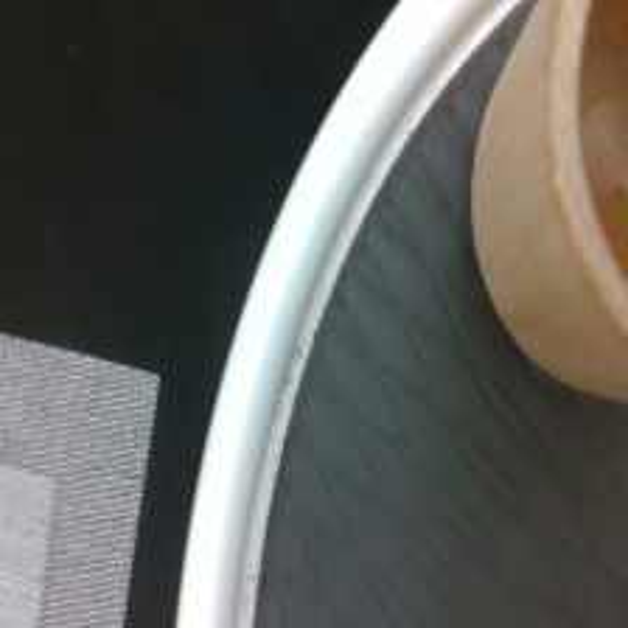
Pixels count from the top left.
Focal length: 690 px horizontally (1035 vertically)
Compute the norm of the vector from the surface at (567, 312) to the surface at (180, 416).
[A] 12.6 centimetres
[B] 25.9 centimetres
Answer:
[B] 25.9 centimetres
Range to the surface at (567, 312)?
[A] 11.1 centimetres
[B] 2.4 centimetres
[C] 6.6 centimetres
[D] 4.0 centimetres
Answer:
[A] 11.1 centimetres
Is the surface at (349, 130) at less than 30 centimetres from the camera?
[A] No
[B] Yes
Answer:
[B] Yes
Depth of the surface at (180, 416) from the viewer?
[A] 16.9 centimetres
[B] 34.3 centimetres
[C] 24.1 centimetres
Answer:
[B] 34.3 centimetres
